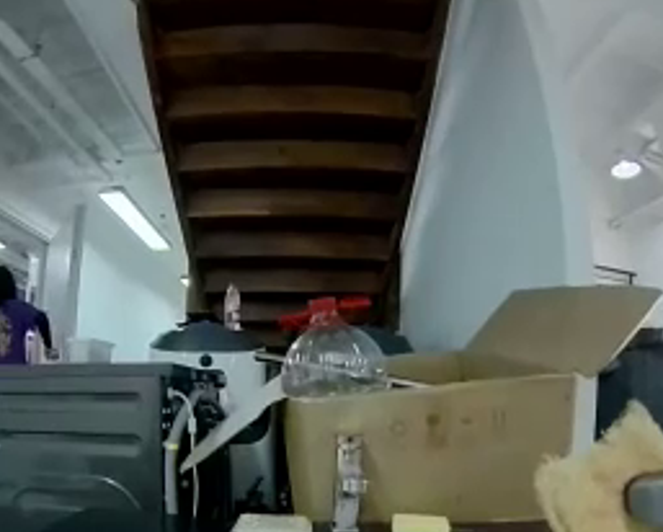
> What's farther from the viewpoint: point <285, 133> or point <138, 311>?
point <138, 311>
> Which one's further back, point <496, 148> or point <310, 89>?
point <310, 89>
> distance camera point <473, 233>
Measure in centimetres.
161
